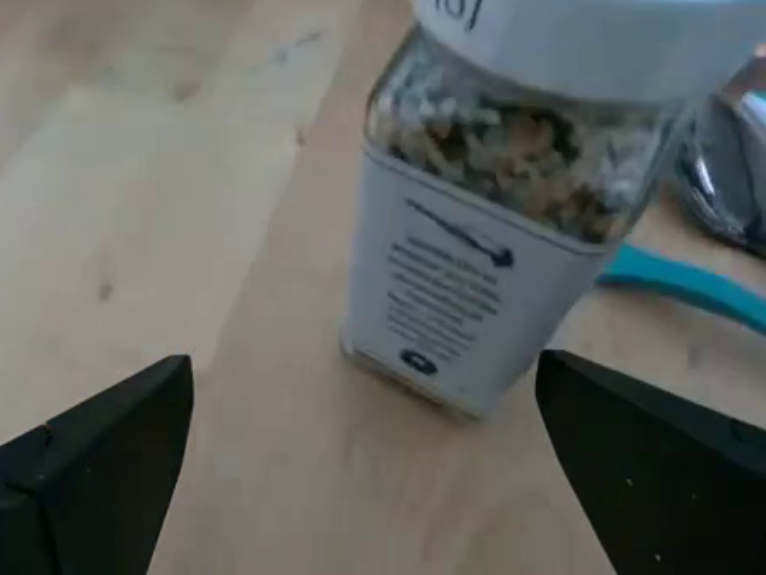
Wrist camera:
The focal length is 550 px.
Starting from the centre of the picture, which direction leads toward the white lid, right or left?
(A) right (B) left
A

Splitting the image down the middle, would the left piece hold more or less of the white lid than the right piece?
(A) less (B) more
A

